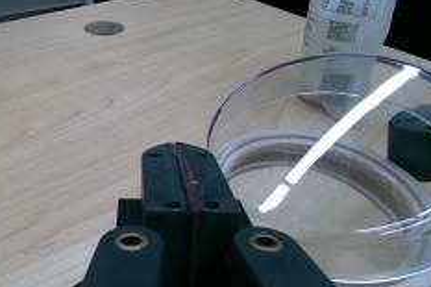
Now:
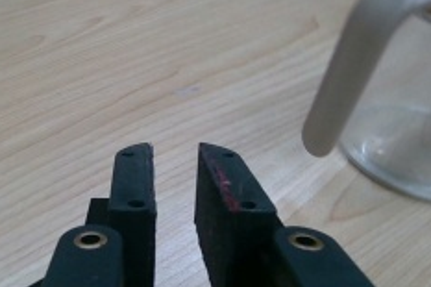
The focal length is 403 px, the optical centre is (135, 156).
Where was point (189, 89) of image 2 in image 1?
[42, 246]
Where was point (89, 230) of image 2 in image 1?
on the gripper
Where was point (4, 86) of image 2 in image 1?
out of view
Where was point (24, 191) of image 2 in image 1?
out of view
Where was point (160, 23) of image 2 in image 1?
[41, 152]
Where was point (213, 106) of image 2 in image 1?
[60, 270]
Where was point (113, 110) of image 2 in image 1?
out of view
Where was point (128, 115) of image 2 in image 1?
out of view
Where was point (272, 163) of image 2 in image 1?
out of view
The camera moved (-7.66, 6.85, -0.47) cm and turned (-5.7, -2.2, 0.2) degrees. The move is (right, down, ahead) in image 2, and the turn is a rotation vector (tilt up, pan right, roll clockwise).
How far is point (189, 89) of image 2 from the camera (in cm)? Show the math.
In image 1: (42, 246)
Lens distortion: small
Corrected for the turn = (42, 246) rotated by (5.7, 2.2, -0.2) degrees = (60, 204)
Parallax in x = 60 - 189 = -129 px
Pixels from centre = 60 - 135 = -75 px
Depth = (focal length * move right - pixels from centre * move ahead) / parallax = (403 * (-7.66) - (-75) * (-0.47)) / (-129) = (-3086.98 - 35.25) / (-129) = -3122.23 / (-129) = 24.2 cm
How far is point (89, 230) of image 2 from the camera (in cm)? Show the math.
In image 1: it moves with the camera, so can't triangulate
Depth ~ 7.4 cm
